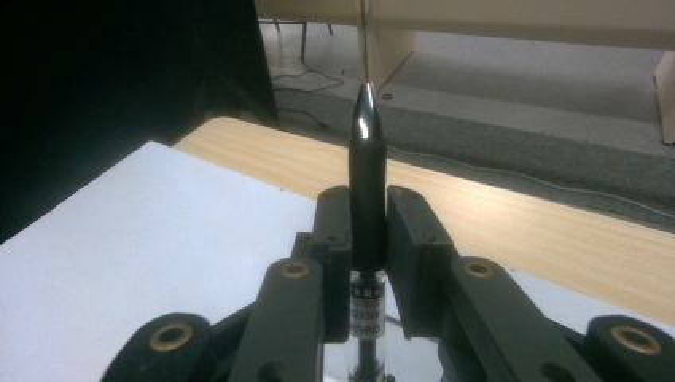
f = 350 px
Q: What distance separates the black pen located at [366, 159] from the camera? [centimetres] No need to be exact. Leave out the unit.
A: 9
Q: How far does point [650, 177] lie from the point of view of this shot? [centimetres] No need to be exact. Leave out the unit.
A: 119
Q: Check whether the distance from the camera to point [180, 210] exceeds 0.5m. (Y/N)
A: N
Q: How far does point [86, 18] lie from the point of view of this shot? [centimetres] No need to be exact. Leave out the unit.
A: 90
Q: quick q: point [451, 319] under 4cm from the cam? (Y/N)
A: N
